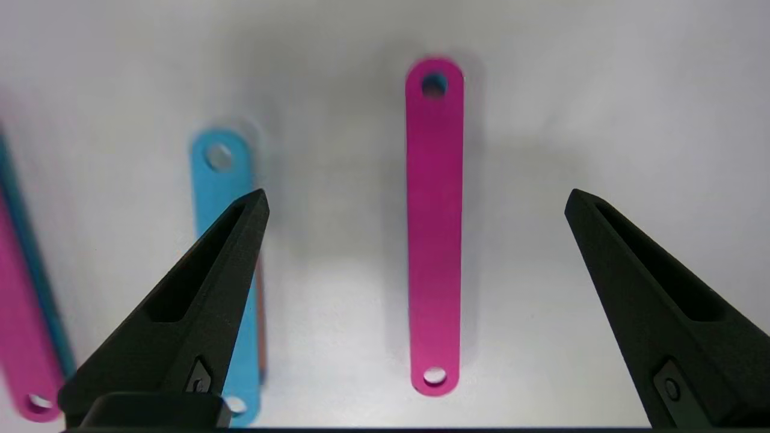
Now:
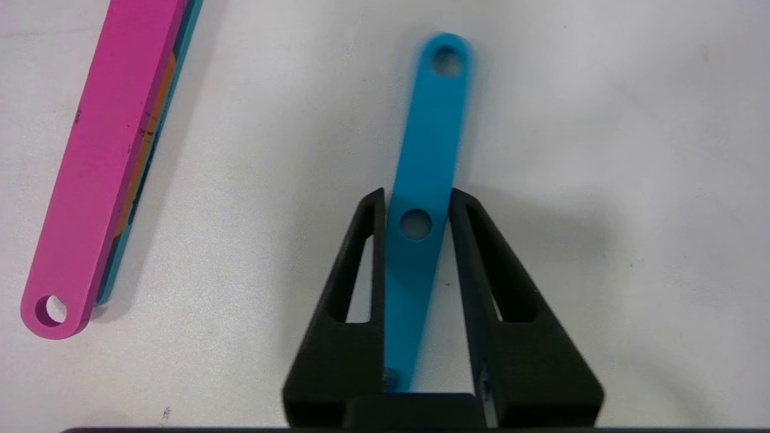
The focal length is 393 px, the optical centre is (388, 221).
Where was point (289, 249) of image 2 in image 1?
out of view
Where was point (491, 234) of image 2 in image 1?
on the gripper
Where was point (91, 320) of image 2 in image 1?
out of view
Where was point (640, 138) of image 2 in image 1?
out of view
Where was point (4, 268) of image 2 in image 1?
out of view
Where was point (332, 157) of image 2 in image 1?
out of view
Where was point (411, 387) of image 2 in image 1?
out of view
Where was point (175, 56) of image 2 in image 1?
out of view
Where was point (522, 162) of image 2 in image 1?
out of view
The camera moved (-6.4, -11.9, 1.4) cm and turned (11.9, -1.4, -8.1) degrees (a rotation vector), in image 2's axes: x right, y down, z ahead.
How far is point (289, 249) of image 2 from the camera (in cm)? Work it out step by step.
Same point in image 1: out of view, so can't triangulate
Depth: about 13.2 cm
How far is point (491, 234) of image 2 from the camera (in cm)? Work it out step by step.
Same point in image 1: it moves with the camera, so can't triangulate
Depth: about 10.5 cm
